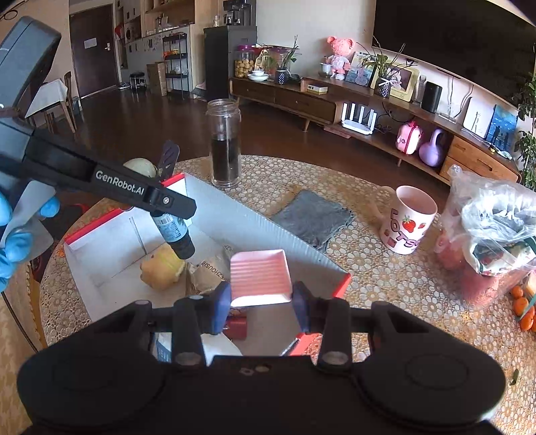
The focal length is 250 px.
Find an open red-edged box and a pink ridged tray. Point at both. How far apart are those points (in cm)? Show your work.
Open red-edged box: at (295, 249), depth ≈ 27.2 cm
Pink ridged tray: at (259, 275), depth ≈ 15.6 cm
Offset across the image ≈ 3.8 cm
Depth offset = 27.2 - 15.6 = 11.6 cm
Total distance = √(offset across the image² + depth offset²) = √(3.8² + 11.6²) = 12.2 cm
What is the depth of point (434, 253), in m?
0.391
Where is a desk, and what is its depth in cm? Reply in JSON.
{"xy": [385, 277], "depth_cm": 35.7}
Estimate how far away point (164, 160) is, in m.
0.418
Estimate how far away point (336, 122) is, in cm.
170.3
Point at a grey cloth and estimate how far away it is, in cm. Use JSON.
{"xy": [313, 219], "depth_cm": 43.5}
